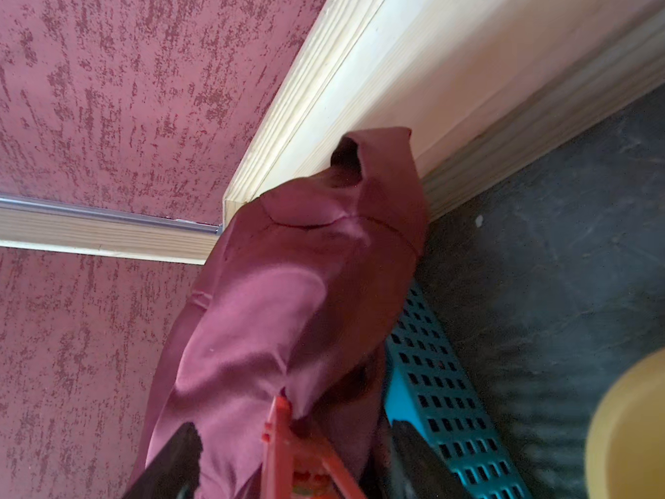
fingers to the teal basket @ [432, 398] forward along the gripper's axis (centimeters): 6.3
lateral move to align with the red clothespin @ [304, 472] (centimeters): right 0.3
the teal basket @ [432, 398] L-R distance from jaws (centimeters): right 7.4
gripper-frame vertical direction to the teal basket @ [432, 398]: down
